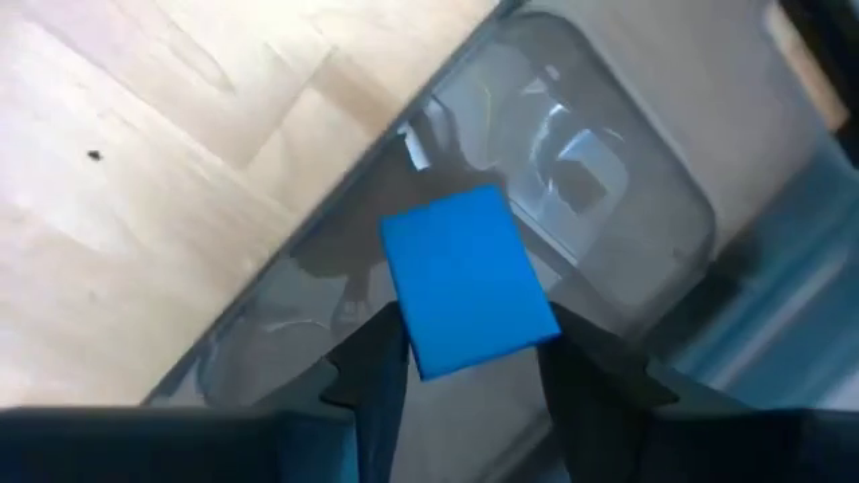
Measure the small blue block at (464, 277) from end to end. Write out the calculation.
Real span ≈ 3.5 cm
Edges: (439, 200), (492, 359)
Span in pixels = √((492 − 439)² + (359 − 200)²) = 168 px
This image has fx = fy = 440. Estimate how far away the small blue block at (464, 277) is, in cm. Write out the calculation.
Distance = focal length × real span ÷ span in pixels = 440 × 3.5 ÷ 168 = 9.2 cm
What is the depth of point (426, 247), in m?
0.092
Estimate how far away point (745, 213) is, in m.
0.166
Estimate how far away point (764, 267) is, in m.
0.155
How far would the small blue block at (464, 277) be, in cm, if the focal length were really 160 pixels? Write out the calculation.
Distance = focal length × real span ÷ span in pixels = 160 × 3.5 ÷ 168 = 3.3 cm
